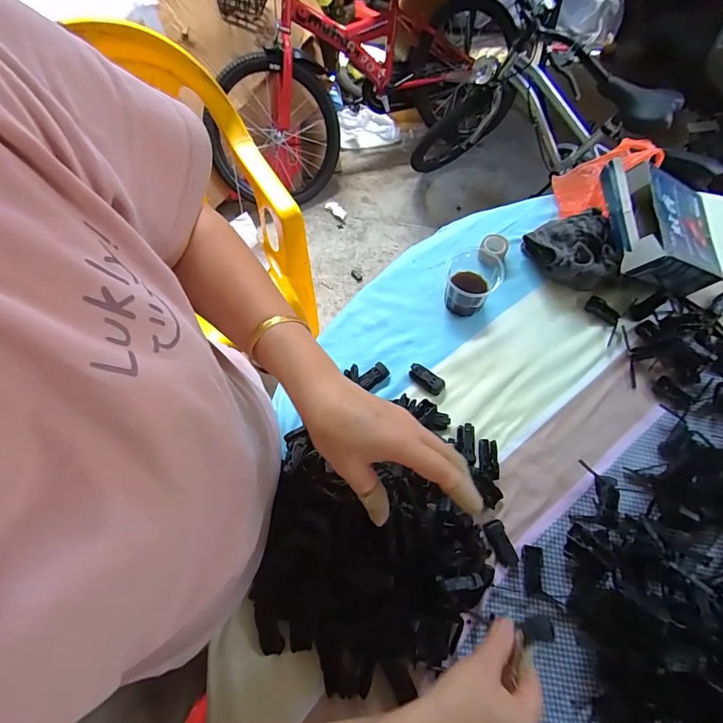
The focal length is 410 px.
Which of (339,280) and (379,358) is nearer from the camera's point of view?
(379,358)

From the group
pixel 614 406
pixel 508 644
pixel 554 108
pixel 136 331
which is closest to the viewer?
pixel 136 331

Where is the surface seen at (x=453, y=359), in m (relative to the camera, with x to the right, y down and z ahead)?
(0.121, -0.002, 0.543)

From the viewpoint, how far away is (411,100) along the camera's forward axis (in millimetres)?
1776

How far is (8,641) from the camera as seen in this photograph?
153 millimetres

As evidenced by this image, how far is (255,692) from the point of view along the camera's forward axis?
39.8 centimetres

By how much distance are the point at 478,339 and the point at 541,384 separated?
0.320ft

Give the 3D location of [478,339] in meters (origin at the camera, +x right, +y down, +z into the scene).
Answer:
(0.157, -0.029, 0.553)

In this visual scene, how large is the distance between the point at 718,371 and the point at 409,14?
179.1 centimetres

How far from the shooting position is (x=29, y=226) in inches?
6.43

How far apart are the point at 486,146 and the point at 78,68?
207.0 cm

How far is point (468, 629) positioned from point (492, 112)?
161.7 centimetres

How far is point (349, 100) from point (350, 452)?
1980mm

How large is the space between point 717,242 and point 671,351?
0.23m

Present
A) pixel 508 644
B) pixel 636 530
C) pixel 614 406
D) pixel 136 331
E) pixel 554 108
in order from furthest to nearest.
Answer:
pixel 554 108
pixel 614 406
pixel 636 530
pixel 508 644
pixel 136 331

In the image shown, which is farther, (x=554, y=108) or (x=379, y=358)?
(x=554, y=108)

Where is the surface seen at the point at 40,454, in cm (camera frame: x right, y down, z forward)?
(-13.0, 3.7, 16.7)

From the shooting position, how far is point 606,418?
20.46 inches

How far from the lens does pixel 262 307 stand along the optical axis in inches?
12.95

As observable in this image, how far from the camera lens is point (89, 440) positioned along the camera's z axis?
179 mm

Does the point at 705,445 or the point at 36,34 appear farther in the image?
the point at 705,445

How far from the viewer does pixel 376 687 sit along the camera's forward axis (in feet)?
1.33

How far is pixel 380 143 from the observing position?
75.30 inches
